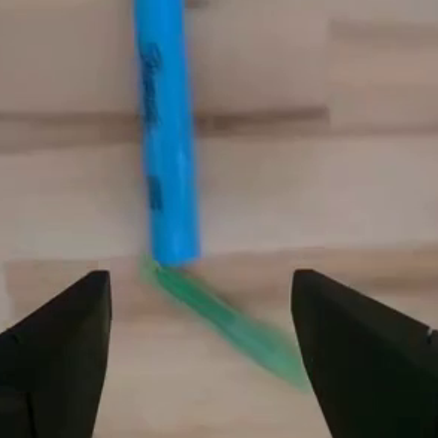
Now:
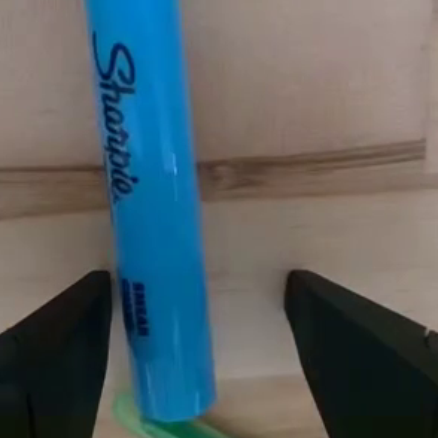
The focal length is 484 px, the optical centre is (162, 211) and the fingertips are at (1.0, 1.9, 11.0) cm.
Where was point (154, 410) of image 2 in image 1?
[163, 254]
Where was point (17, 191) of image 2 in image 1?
[88, 128]
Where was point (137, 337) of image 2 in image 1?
[156, 211]
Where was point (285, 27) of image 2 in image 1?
[244, 37]
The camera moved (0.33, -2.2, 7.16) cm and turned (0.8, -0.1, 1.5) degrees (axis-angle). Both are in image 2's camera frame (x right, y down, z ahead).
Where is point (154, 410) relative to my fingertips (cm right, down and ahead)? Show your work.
Same point in image 1: (163, 254)
Lens distortion: small
Corrected for the turn = (163, 254) rotated by (-0.8, 0.1, -1.5) degrees = (165, 261)
Parallax in y = 261 - 410 = -149 px
Pixels from centre = 261 - 211 = 50 px
Depth = (focal length · move down - pixels from centre · move ahead) / parallax = (484 · (-2.2) - 50 · 7.16) / (-149) = (-1064.8 - 358) / (-149) = -1422.8 / (-149) = 9.5 cm
Right of the camera = (x - centre x) · depth / focal length = (154 - 162) · 9.5 / 484 = -0.2 cm
Down from the camera = (y - centre y) · depth / focal length = (410 - 211) · 9.5 / 484 = 3.9 cm
Offset = (right, down, depth) - fingertips = (-0.2, 3.9, 9.5) - (1.0, 1.9, 11.0) = (-1.2, 2.0, -1.5) cm
Would the fingertips close on that exact spot? maybe
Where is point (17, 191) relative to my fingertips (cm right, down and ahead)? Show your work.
Same point in image 1: (88, 128)
Lens distortion: small
Corrected for the turn = (88, 128) rotated by (-0.8, 0.1, -1.5) degrees = (87, 137)
Parallax in x = 87 - 17 = 70 px
Pixels from centre = 87 - 162 = -75 px
Depth = (focal length · move right - pixels from centre · move ahead) / parallax = (484 · 0.33 - (-75) · 7.16) / 70 = (159.72 - (-537)) / 70 = 696.72 / 70 = 10.0 cm
Right of the camera = (x - centre x) · depth / focal length = (17 - 162) · 10.0 / 484 = -3.0 cm
Down from the camera = (y - centre y) · depth / focal length = (191 - 211) · 10.0 / 484 = -0.4 cm
Offset = (right, down, depth) - fingertips = (-3.0, -0.4, 10.0) - (1.0, 1.9, 11.0) = (-4.0, -2.3, -1.0) cm
Would the fingertips close on that exact spot? no
